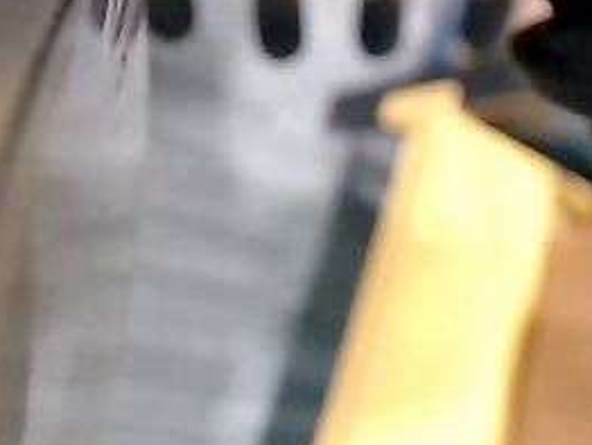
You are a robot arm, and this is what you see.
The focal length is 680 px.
Between point (x=430, y=256) and point (x=21, y=344), the object deeper in the scene is point (x=430, y=256).
The straight-line distance between point (x=254, y=175) and point (x=482, y=414) is 0.30 m.
From the camera, point (x=254, y=175) is more distant than point (x=482, y=414) by 0.11 m.
From the lens, point (x=220, y=73) is about 0.66 m away.
